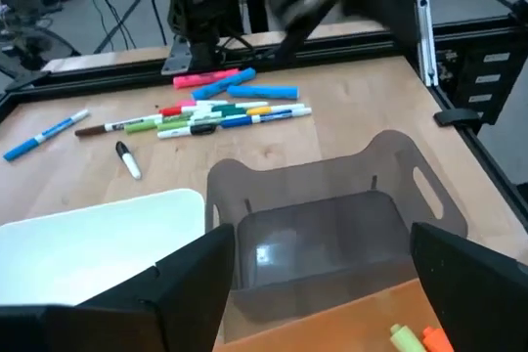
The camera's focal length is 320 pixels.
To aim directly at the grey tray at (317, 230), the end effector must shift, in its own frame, down.
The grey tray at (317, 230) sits 0.228 meters from the gripper's fingertips.
